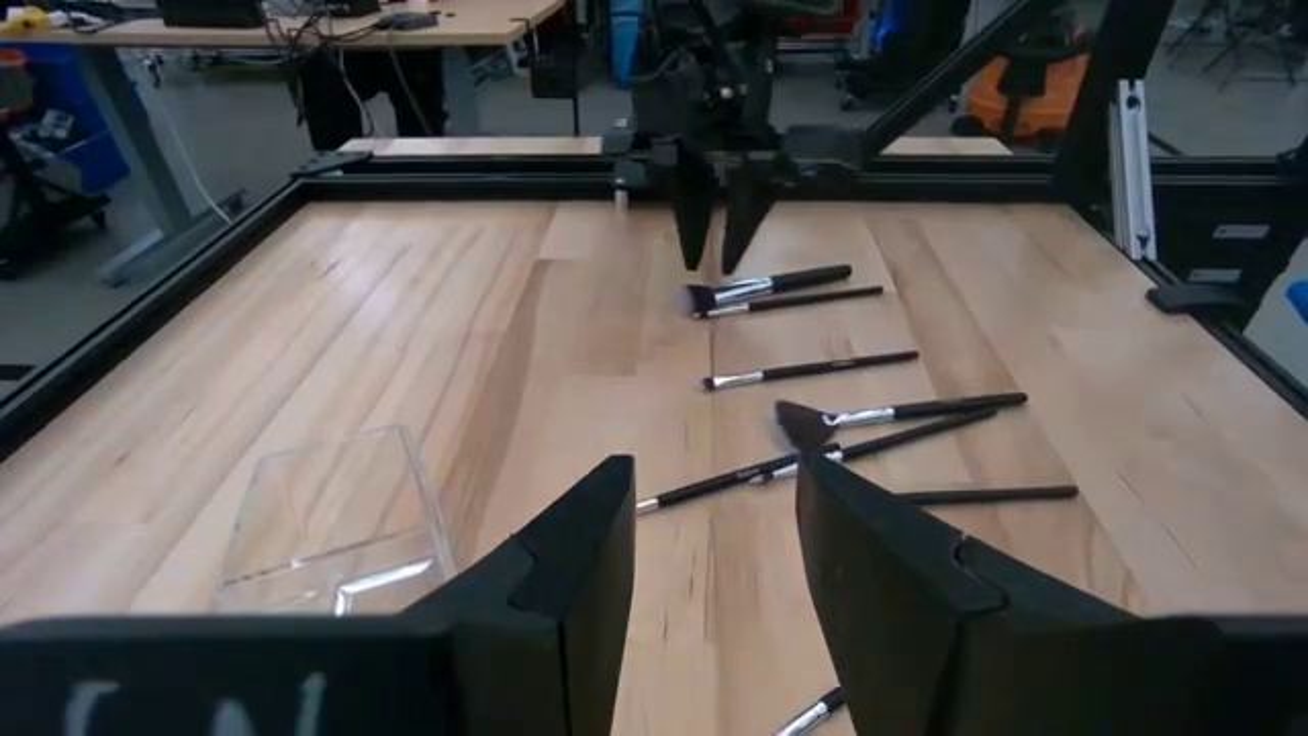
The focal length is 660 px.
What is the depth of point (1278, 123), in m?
2.863
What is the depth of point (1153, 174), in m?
0.594
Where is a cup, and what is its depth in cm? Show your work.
Pixel: (338, 522)
Edges: (226, 553), (438, 508)
Size in the image = √((438 - 226)² + (553 - 508)²) = 217 px
Real size ≈ 9.8 cm
Depth = focal length · real size / size in the image = 660 · 9.8 / 217 = 29.8 cm
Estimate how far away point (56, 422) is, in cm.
38.6
